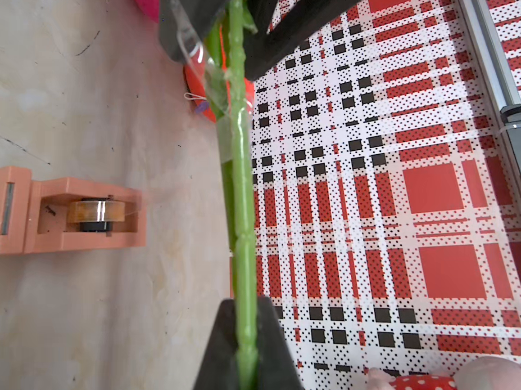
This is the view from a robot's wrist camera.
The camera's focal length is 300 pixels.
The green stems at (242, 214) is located 3.9cm from the end effector's fingertips.
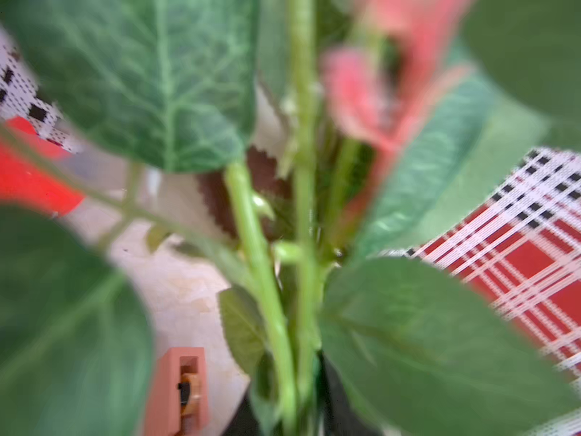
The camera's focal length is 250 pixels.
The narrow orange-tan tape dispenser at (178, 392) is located 24.2cm from the end effector's fingertips.
